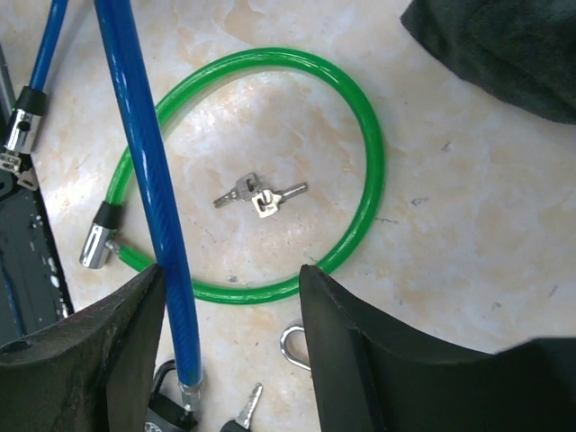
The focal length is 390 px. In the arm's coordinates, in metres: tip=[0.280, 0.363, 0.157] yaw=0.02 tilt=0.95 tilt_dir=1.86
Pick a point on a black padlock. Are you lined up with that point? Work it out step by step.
Black padlock: at (166, 409)
Going straight down, the gripper lands at: (305, 254)
Error right in the image ≈ -0.109 m
Error up in the image ≈ -0.126 m
Image right, in the arm's axes = (cos(yaw), sin(yaw)) = (cos(0.02), sin(0.02)) = (1.000, 0.020)
Image up, in the arm's axes = (-sin(yaw), cos(yaw)) = (-0.020, 1.000)
Move = error right × image right + error up × image up = -0.109 × (1.000, 0.020) + (-0.126) × (-0.020, 1.000) = (-0.106, -0.128) m
New position = tip + move = (0.280, 0.363) + (-0.106, -0.128) = (0.174, 0.235) m
Length of the move = √((-0.106)² + (-0.128)²) = 0.166 m
Lined up (within 0.02 m)? 0.166 ≥ 0.02, so no
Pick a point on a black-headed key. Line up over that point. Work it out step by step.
Black-headed key: at (247, 409)
Going straight down, the gripper lands at: (305, 254)
Error right in the image ≈ -0.044 m
Error up in the image ≈ -0.120 m
Image right, in the arm's axes = (cos(yaw), sin(yaw)) = (cos(0.02), sin(0.02)) = (1.000, 0.020)
Image up, in the arm's axes = (-sin(yaw), cos(yaw)) = (-0.020, 1.000)
Move = error right × image right + error up × image up = -0.044 × (1.000, 0.020) + (-0.120) × (-0.020, 1.000) = (-0.042, -0.121) m
New position = tip + move = (0.280, 0.363) + (-0.042, -0.121) = (0.238, 0.242) m
Length of the move = √((-0.042)² + (-0.121)²) = 0.128 m
Already lined up (within 0.02 m)? 0.128 ≥ 0.02, so no
